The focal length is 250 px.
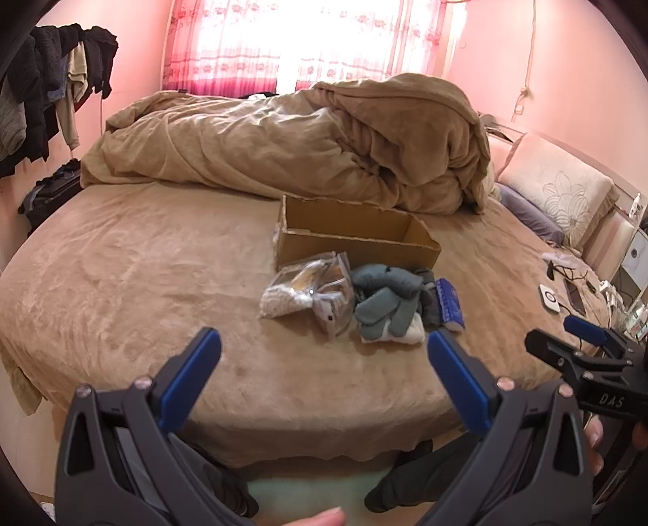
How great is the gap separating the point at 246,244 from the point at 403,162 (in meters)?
0.402

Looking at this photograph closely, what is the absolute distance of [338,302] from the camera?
0.887 feet

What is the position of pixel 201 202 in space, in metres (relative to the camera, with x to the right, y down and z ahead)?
(-0.259, -0.127, 0.481)

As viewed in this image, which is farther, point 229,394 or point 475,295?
point 475,295

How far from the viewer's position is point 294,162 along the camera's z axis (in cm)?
50.1

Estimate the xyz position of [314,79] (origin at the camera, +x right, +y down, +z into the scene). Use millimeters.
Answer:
(-85, -1951, 2141)

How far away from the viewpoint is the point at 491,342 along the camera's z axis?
31.3 cm

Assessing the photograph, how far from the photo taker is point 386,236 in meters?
0.473

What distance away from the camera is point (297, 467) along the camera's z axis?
1.596 ft

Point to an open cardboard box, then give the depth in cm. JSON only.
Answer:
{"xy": [357, 239], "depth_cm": 32.1}

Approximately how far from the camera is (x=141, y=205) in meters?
0.439

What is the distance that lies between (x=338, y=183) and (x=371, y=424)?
1.562ft

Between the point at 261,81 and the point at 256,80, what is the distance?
51 mm

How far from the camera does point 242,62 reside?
1913 millimetres

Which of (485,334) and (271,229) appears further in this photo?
(271,229)

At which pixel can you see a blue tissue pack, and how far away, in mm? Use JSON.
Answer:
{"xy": [448, 304], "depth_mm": 310}

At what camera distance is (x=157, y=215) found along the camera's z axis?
41.7cm

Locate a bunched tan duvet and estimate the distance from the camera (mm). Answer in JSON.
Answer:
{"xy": [316, 142], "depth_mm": 491}

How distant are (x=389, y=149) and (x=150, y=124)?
2.102ft
